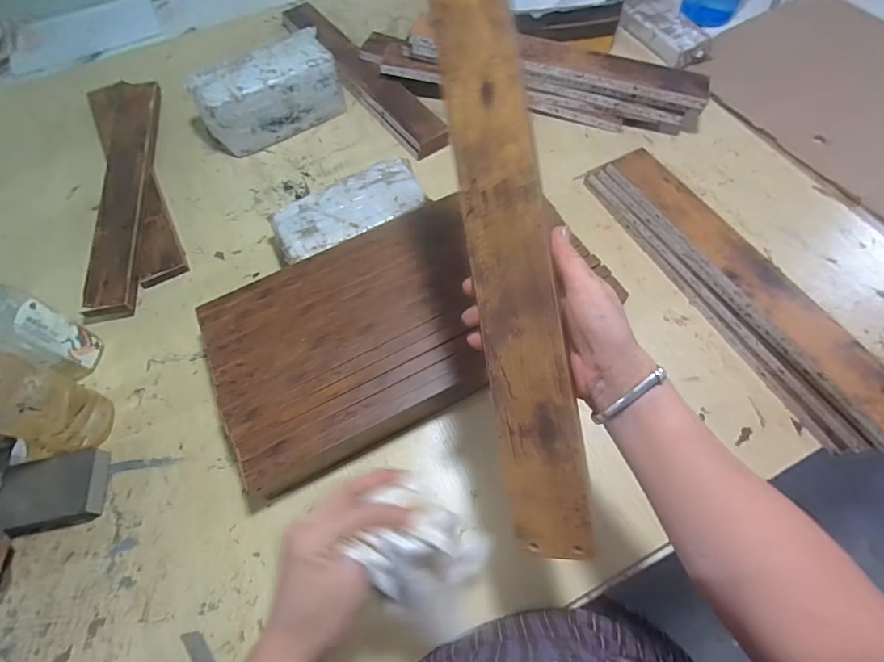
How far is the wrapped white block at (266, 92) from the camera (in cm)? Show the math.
Edge pixels: (202, 122), (335, 65)
Actual size: about 23.4 cm
Apparent size = sqrt((335 - 202)^2 + (122 - 65)^2) = 145 px
Focal length: about 460 px
Distance from the camera = focal length * actual size / apparent size = 460 * 23.4 / 145 = 74.2 cm
